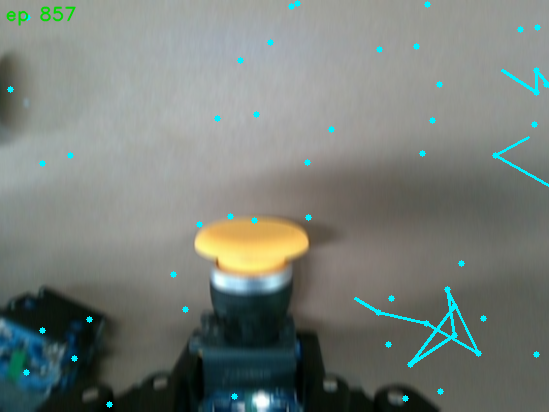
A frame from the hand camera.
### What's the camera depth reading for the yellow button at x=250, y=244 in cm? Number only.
12.0

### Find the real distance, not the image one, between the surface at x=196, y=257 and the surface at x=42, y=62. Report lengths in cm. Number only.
10.0

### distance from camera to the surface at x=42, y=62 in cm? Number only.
15.4

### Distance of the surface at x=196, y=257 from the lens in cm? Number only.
15.5

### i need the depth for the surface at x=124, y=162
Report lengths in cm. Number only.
15.5

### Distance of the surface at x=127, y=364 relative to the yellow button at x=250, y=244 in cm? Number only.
9.7

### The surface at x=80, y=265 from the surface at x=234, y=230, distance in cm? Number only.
7.9

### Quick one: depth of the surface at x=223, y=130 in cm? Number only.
14.6

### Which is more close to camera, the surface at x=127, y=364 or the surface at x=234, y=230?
surface at x=234, y=230

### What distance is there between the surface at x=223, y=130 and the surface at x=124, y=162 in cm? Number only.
4.4

